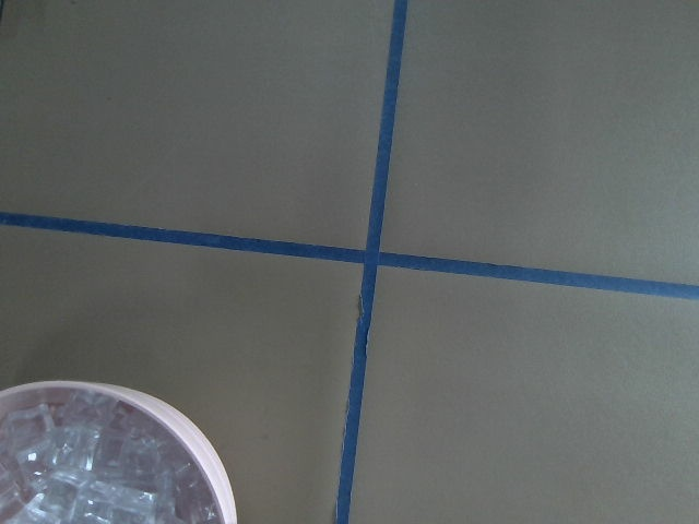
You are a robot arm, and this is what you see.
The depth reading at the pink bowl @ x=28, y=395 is 299 millimetres.
